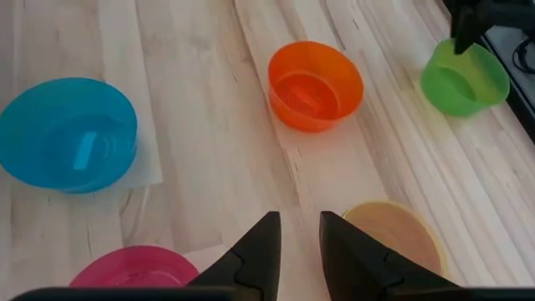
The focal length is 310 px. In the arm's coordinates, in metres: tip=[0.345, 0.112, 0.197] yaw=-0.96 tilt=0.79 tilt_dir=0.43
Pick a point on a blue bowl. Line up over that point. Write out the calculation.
Blue bowl: at (66, 127)
Spot straight below the gripper: (248, 275)
Gap right in the picture: about -0.202 m
Gap up in the picture: about 0.145 m
Picture right, in the arm's axes = (cos(yaw), sin(yaw)) = (cos(-0.96), sin(-0.96)) = (0.574, -0.819)
Picture up, in the arm's axes = (-sin(yaw), cos(yaw)) = (0.819, 0.574)
Move = gap right * picture right + gap up * picture up = -0.202 * (0.574, -0.819) + 0.145 * (0.819, 0.574) = (0.003, 0.249) m
New position = tip + move = (0.345, 0.112) + (0.003, 0.249) = (0.348, 0.361) m
Length of the move = sqrt(0.003^2 + 0.249^2) = 0.249 m
Lined up before the move (within 0.02 m)? 0.249 >= 0.02, so no
